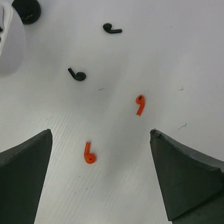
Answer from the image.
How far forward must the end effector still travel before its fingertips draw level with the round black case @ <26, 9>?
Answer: Still 23.9cm.
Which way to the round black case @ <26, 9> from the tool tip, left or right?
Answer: Should be left.
